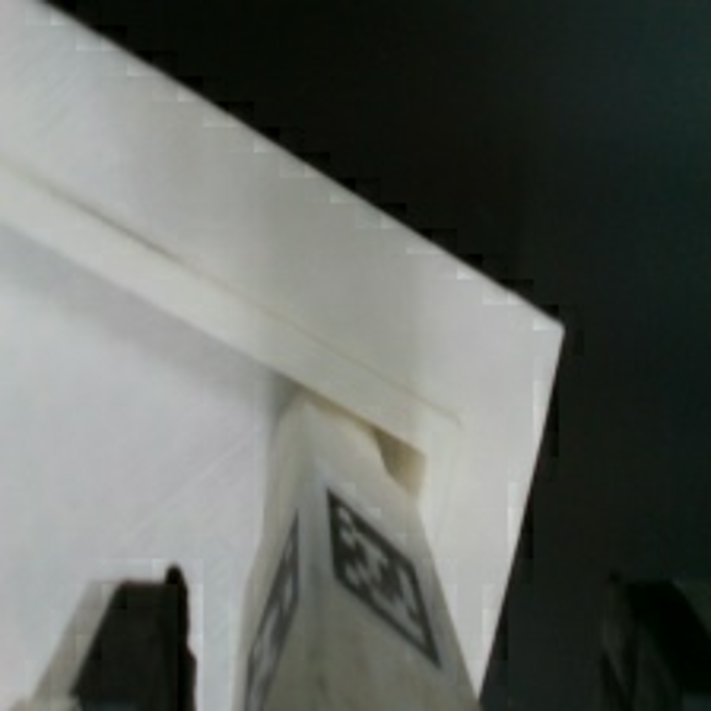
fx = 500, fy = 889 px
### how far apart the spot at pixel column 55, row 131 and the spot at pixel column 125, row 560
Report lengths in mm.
70 mm

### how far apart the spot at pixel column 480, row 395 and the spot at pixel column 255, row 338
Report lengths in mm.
55 mm

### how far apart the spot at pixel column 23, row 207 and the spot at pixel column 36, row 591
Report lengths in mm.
68 mm

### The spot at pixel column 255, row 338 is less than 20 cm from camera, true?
Yes

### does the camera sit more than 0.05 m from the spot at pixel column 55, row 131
Yes

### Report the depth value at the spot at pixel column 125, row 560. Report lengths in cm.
14 cm

